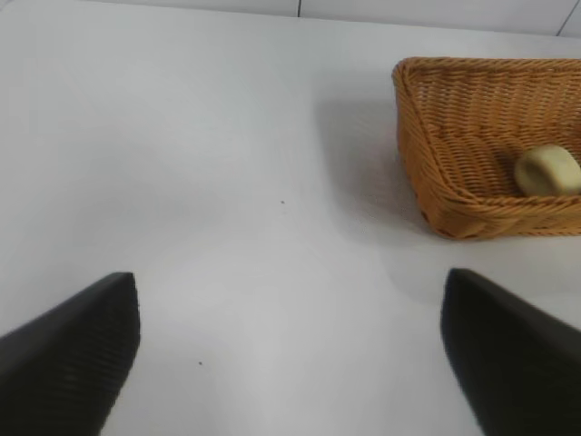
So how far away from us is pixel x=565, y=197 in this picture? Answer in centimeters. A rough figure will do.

Around 37 cm.

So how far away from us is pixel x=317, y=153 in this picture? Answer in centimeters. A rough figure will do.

Around 50 cm.

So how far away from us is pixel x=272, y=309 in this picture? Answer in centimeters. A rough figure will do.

Around 38 cm.

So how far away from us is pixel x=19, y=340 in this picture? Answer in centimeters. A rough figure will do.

Around 8 cm.

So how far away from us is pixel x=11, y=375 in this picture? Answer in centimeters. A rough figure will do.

Around 7 cm.

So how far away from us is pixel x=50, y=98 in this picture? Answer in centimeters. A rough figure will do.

Around 51 cm.

